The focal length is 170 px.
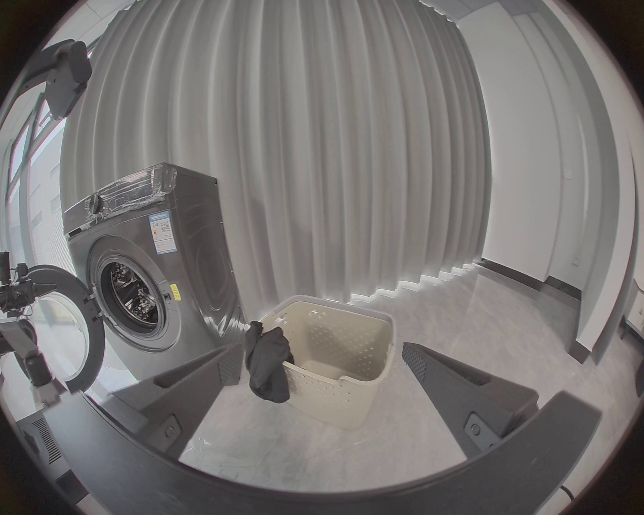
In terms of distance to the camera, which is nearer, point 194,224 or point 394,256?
point 194,224

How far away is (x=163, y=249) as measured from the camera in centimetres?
37.1

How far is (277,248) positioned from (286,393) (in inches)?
25.93

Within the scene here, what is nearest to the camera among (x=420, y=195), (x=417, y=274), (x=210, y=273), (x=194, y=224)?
(x=194, y=224)

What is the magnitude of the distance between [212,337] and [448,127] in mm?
1775

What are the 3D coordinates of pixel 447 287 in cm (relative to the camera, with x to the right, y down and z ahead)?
(99.2, 24.3, 119.7)

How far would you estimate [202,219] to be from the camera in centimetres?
54.3

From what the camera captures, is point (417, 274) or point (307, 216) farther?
point (417, 274)

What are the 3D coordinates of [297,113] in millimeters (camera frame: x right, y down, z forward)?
(-123, -708, 704)

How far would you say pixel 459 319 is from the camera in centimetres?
84.7

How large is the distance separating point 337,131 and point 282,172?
1.162 ft

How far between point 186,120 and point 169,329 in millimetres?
938

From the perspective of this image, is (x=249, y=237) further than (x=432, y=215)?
No

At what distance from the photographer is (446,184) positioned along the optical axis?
1.033 m

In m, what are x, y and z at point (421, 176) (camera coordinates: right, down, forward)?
(0.643, -0.526, 0.977)

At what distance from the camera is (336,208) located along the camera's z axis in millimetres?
915

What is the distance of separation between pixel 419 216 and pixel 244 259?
1.120 m

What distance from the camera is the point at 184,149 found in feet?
2.029

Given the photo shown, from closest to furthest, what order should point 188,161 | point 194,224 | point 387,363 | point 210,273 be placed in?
point 387,363
point 194,224
point 210,273
point 188,161

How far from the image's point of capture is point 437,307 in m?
0.989

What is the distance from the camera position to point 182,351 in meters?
0.472

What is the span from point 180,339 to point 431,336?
1.116m

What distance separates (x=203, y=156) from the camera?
679 mm
